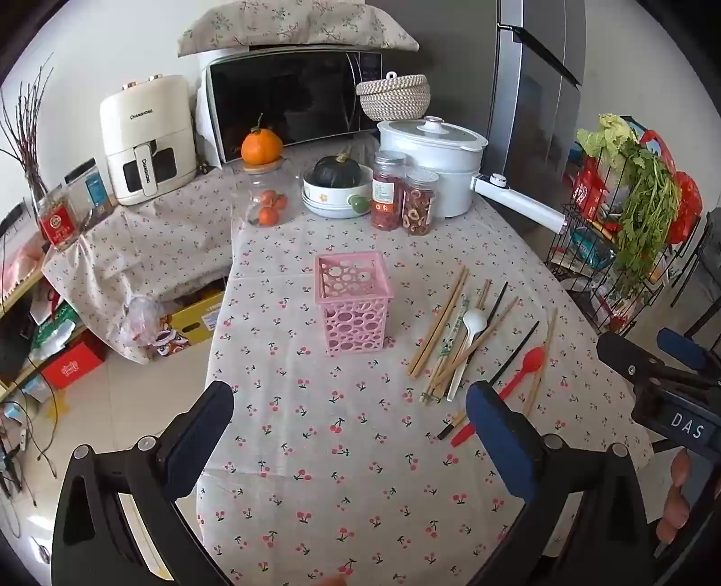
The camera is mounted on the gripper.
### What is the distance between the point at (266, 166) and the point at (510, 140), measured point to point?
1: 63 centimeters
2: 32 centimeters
1

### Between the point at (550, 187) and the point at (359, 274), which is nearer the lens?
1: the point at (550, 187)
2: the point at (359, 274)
2

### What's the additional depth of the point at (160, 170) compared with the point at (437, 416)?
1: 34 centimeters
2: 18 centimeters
2

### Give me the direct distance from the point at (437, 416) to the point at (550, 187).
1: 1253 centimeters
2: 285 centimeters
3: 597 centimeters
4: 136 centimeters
4

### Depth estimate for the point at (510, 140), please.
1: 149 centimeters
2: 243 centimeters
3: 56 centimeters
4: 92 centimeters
3

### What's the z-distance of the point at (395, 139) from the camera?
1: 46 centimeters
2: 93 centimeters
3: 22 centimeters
1

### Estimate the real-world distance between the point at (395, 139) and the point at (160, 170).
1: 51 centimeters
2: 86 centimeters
1

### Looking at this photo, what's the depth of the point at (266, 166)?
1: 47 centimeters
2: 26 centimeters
1

